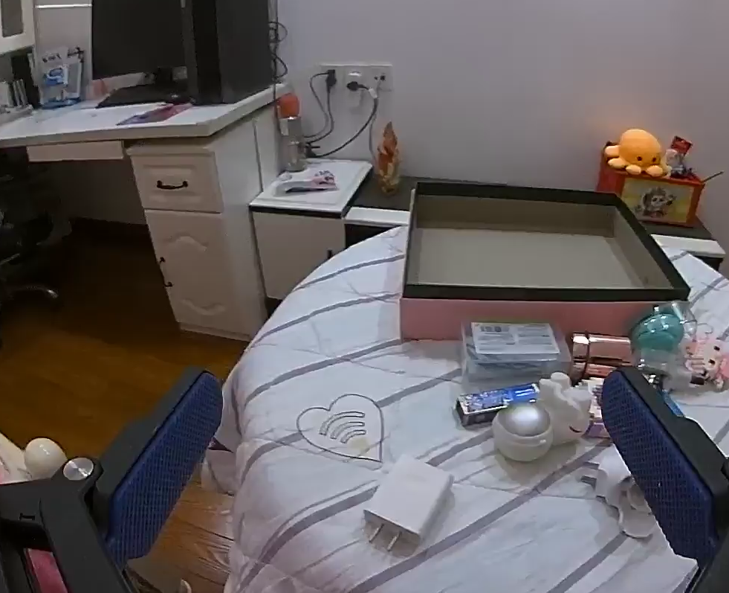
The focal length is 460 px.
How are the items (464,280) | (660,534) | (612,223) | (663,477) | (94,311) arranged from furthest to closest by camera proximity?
(94,311) > (612,223) > (464,280) > (660,534) > (663,477)

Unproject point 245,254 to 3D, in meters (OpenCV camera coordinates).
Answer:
(-0.367, -0.122, 1.375)

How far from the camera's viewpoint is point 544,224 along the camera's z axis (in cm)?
57.1

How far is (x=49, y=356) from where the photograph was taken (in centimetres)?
139.1

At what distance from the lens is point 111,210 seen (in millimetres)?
2052

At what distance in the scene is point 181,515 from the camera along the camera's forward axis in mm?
947

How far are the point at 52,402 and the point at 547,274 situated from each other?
4.896ft

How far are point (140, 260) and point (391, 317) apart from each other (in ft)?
5.983

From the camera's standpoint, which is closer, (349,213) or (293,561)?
(293,561)

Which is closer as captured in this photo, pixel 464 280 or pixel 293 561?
pixel 293 561

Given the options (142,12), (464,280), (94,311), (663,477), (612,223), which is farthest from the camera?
(94,311)

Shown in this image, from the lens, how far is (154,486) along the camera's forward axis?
0.268ft

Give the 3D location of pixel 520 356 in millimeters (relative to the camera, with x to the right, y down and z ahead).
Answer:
(124, 51, 352)

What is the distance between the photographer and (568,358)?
34.5 centimetres

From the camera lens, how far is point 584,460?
294 mm

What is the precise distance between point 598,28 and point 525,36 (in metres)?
0.249

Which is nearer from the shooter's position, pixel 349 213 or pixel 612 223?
pixel 612 223

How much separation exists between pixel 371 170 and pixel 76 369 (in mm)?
1273

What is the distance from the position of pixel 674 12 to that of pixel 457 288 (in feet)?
4.614

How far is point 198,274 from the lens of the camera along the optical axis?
1.362 m

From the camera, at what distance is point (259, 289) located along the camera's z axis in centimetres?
149.9

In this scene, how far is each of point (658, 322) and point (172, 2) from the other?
1620mm

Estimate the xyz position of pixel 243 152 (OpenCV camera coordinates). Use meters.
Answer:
(-0.362, -0.411, 1.266)
